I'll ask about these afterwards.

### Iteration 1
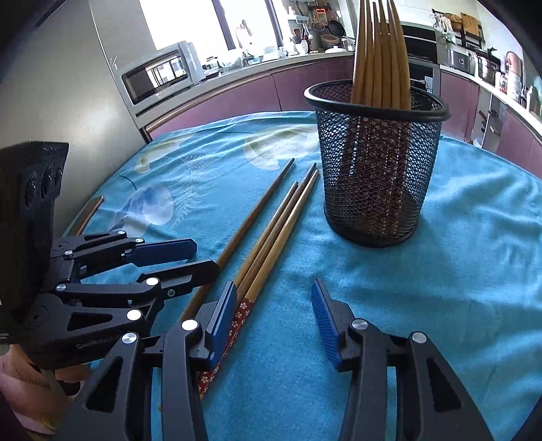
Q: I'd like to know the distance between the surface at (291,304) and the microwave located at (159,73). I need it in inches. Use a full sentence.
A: The real-world distance between the surface at (291,304) and the microwave located at (159,73) is approximately 40.0 in.
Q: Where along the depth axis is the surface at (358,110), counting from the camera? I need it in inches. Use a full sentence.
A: The distance between the camera and the surface at (358,110) comes out to 2.8 in.

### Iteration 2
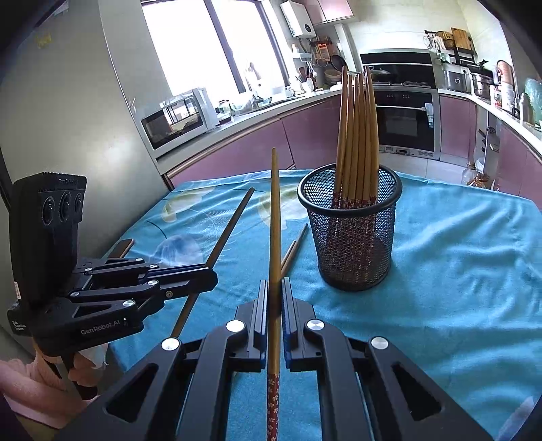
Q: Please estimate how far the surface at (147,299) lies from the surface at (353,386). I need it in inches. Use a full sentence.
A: The vector from the surface at (147,299) to the surface at (353,386) has a length of 4.8 in.
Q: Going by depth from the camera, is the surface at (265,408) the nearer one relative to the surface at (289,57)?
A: yes
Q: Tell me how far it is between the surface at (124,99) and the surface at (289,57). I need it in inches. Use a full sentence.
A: distance from the surface at (124,99) to the surface at (289,57) is roughly 82.6 in
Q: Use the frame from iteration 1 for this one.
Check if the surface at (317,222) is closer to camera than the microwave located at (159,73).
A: yes
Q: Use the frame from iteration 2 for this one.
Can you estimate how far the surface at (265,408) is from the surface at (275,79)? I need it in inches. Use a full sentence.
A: distance from the surface at (275,79) to the surface at (265,408) is roughly 99.5 in
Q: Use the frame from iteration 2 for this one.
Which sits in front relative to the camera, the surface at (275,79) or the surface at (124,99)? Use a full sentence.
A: Looking at the surface at (275,79) and the surface at (124,99), the camera sits closer to the surface at (124,99).
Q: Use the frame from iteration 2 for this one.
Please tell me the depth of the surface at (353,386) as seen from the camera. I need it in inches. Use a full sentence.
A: Measured from the camera, the surface at (353,386) is 1.8 in away.
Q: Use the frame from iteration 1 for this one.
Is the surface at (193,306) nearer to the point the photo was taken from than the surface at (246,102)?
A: yes
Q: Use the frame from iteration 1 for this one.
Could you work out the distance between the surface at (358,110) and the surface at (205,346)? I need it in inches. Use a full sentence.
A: The straight-line distance between the surface at (358,110) and the surface at (205,346) is 4.6 in.
